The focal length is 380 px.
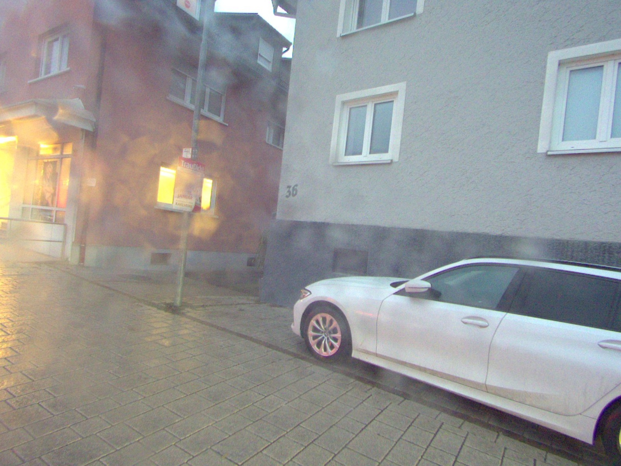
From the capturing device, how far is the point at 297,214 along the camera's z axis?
25.1ft

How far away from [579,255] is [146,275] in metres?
10.2

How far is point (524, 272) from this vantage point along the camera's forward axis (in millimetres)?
3424

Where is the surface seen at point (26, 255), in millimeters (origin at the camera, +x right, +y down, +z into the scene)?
(-7332, 552, 9539)

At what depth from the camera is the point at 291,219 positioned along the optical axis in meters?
7.70

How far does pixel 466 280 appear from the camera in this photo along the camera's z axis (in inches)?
144

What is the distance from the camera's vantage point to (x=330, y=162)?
7256mm

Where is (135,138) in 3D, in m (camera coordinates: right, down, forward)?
(-4.90, -2.54, 10.56)

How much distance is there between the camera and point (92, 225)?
973 cm

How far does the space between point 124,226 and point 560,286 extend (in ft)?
33.6

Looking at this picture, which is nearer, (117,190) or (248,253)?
(117,190)

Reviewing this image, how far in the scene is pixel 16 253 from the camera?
964 centimetres

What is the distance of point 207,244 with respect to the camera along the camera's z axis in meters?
13.1

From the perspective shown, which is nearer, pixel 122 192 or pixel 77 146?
pixel 77 146

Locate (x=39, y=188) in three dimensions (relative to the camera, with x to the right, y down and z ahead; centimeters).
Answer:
(-823, -130, 1131)

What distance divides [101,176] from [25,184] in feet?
10.3

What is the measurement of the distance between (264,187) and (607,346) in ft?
44.2

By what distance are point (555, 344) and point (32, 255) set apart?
1127 cm

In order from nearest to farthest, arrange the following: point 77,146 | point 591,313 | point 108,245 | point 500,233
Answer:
1. point 591,313
2. point 500,233
3. point 77,146
4. point 108,245

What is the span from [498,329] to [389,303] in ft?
3.32

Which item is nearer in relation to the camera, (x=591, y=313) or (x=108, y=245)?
(x=591, y=313)

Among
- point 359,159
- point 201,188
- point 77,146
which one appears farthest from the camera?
point 77,146

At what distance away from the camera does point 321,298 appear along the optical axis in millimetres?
4440
